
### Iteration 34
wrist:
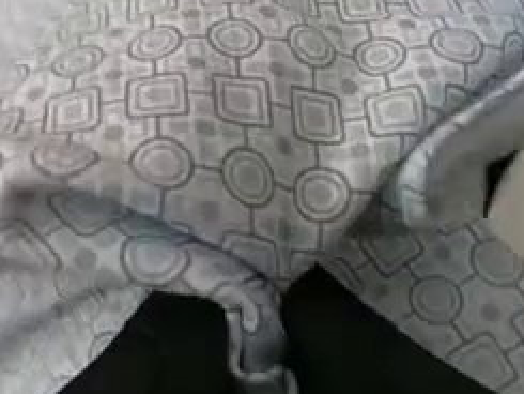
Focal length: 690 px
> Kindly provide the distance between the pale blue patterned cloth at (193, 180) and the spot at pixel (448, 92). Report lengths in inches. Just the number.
1.5
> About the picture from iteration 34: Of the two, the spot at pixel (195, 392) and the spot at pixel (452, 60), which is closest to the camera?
spot at pixel (195, 392)
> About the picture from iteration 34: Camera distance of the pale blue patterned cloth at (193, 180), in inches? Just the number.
3.4

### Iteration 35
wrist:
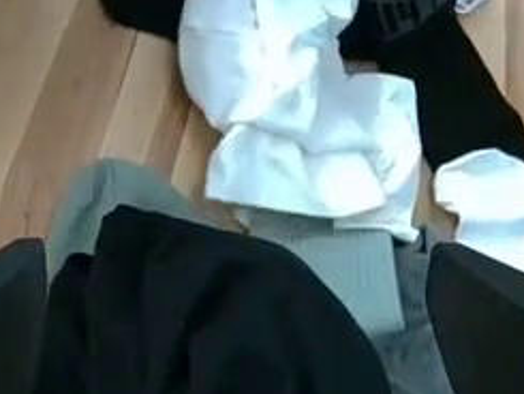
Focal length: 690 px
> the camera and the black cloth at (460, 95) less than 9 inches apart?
no
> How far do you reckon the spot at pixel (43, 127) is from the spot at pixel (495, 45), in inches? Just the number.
13.8

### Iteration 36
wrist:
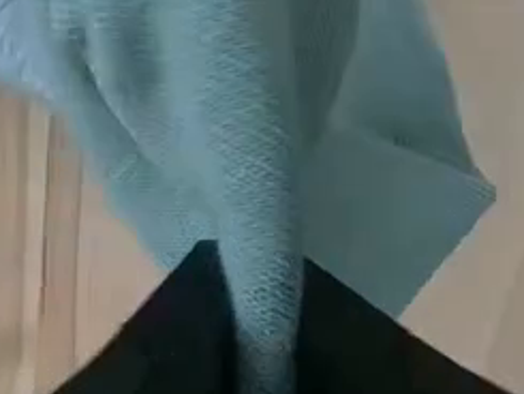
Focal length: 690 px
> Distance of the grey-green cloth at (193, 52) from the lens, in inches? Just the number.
3.8
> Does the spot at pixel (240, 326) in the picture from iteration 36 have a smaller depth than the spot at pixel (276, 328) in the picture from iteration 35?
yes
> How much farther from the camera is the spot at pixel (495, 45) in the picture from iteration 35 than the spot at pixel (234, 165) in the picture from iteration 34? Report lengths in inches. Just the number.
18.2
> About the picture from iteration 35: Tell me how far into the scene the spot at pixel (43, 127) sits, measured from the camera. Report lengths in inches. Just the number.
15.2
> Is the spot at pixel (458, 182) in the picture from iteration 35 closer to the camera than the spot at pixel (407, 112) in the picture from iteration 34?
no
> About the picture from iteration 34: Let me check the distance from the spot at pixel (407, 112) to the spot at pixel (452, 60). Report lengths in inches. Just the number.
0.4
